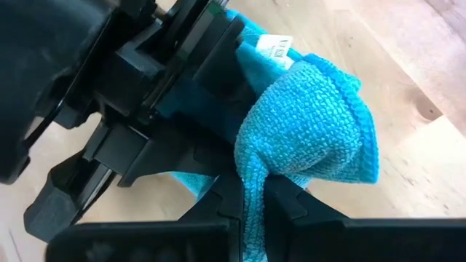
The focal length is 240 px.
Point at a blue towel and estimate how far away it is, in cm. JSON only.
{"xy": [306, 137], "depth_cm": 8.0}
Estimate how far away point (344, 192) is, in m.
0.14
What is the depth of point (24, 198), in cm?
18.2
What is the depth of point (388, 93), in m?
0.14
